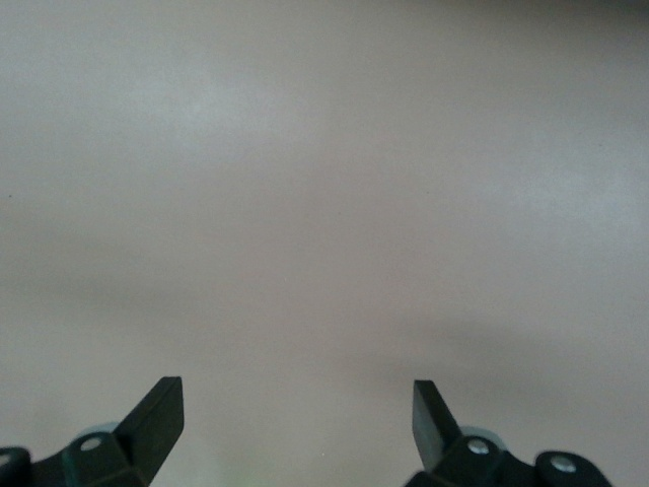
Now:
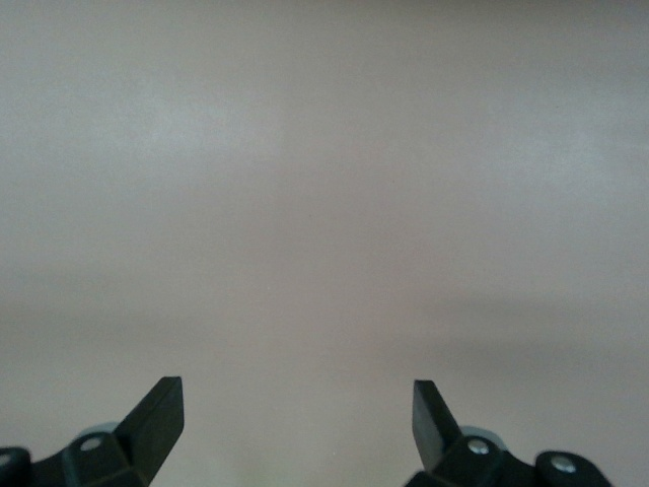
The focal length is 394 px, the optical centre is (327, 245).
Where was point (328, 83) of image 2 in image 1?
[379, 84]
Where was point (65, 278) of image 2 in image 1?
[80, 237]
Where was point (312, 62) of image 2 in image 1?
[367, 61]
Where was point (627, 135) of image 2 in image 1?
out of view
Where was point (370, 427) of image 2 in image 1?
[364, 433]
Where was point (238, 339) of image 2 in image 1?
[246, 325]
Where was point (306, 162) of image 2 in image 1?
[345, 160]
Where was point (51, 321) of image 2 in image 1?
[58, 278]
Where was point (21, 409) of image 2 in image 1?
[12, 363]
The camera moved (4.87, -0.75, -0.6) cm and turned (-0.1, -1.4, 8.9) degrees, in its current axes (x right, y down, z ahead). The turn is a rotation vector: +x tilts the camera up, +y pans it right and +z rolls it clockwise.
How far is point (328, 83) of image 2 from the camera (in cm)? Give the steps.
Match in image 1: (379, 84)
Lens distortion: small
Corrected for the turn = (379, 84) rotated by (0.1, 1.4, -8.9) degrees = (363, 76)
Disparity in x = 363 - 328 = 35 px
Pixels from centre = 363 - 327 = 36 px
Depth = (focal length * move right - pixels from centre * move ahead) / disparity = (394 * 4.87 - 36 * (-0.6)) / 35 = (1918.78 - (-21.6)) / 35 = 1940.38 / 35 = 55.4 cm
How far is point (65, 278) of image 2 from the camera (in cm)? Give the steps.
Match in image 1: (80, 237)
Lens distortion: small
Corrected for the turn = (80, 237) rotated by (0.1, 1.4, -8.9) degrees = (95, 273)
Disparity in x = 95 - 65 = 30 px
Pixels from centre = 95 - 327 = -232 px
Depth = (focal length * move right - pixels from centre * move ahead) / disparity = (394 * 4.87 - (-232) * (-0.6)) / 30 = (1918.78 - 139.2) / 30 = 1779.58 / 30 = 59.3 cm
